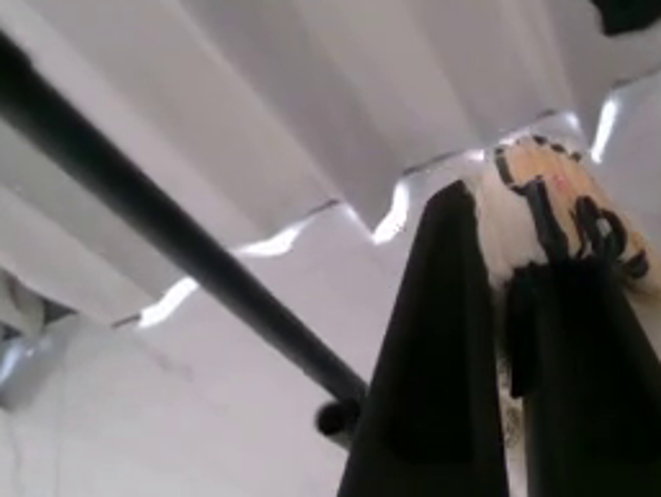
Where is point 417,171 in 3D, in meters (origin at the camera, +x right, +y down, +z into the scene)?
(0.167, -0.142, 1.524)

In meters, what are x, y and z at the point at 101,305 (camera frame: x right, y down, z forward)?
(-0.416, 0.105, 1.605)

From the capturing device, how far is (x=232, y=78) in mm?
1213

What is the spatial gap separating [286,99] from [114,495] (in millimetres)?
760

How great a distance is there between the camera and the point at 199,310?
1611mm

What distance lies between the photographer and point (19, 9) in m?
1.087

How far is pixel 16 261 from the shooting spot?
1.438 metres

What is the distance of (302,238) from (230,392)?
0.311 meters

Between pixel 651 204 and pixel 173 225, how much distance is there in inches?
44.53

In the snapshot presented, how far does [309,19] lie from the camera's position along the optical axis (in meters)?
1.199

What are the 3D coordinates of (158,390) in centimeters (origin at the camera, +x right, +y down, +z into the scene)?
(-30.5, 25.7, 156.7)

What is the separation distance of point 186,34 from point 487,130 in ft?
1.860

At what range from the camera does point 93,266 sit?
1516mm

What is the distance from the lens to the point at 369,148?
1.432 meters

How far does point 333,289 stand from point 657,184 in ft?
1.948

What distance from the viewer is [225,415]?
1484 mm

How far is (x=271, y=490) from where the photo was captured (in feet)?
4.509
